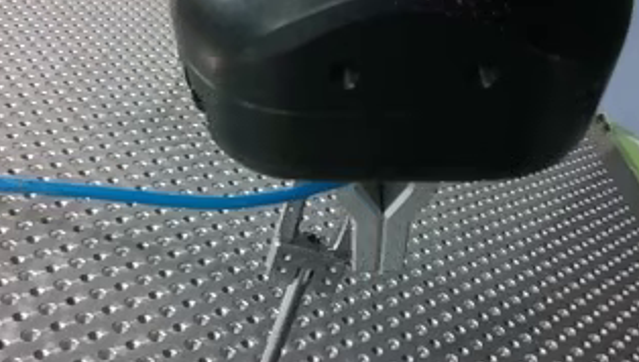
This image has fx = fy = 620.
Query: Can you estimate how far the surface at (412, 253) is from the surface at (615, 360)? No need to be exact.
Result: 16 centimetres
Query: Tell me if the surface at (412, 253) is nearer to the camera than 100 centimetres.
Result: yes
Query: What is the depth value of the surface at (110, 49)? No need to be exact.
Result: 62 centimetres
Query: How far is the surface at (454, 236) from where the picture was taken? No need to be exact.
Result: 51 centimetres
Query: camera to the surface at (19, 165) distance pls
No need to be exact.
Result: 43 centimetres
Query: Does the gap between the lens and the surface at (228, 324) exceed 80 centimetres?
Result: no
